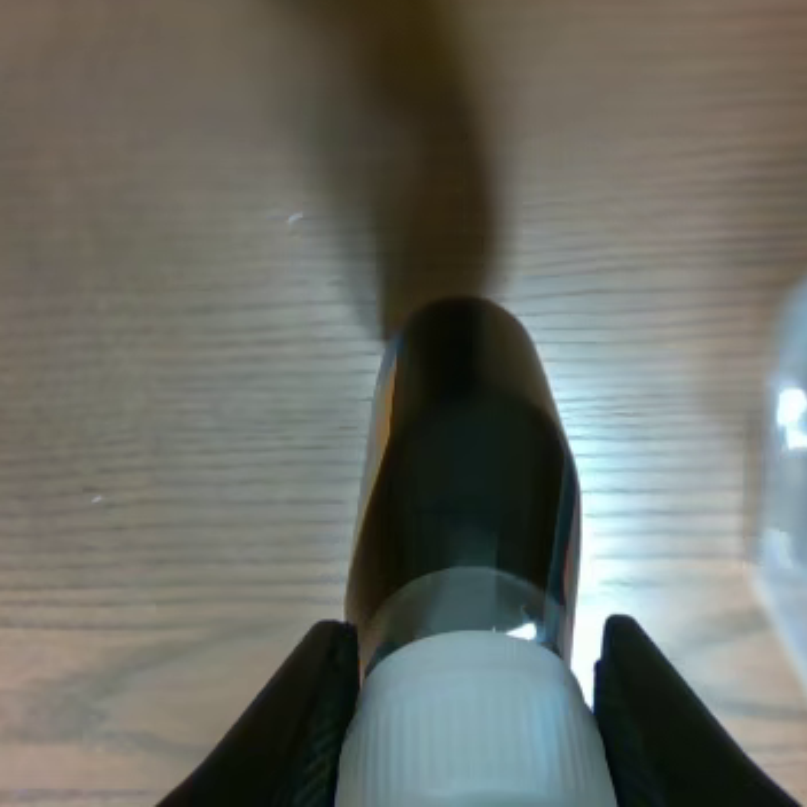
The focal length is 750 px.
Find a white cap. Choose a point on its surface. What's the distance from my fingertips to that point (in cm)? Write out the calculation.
Where the fingertips would meet: at (446, 660), depth: about 9.5 cm
White cap: at (473, 734), depth: about 7.1 cm
Forward = object depth - fingertip depth = 7.1 - 9.5 = -2.4 cm
Right of the fingertips: about 0.3 cm
Down from the fingertips: about -0.1 cm
Straight-line distance = sqrt(forward^2 + right^2 + down^2) = sqrt((-2.4)^2 + 0.3^2 + (-0.1)^2) = 2.4 cm
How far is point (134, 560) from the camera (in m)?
0.219
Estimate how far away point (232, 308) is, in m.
0.185
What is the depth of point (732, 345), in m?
0.197
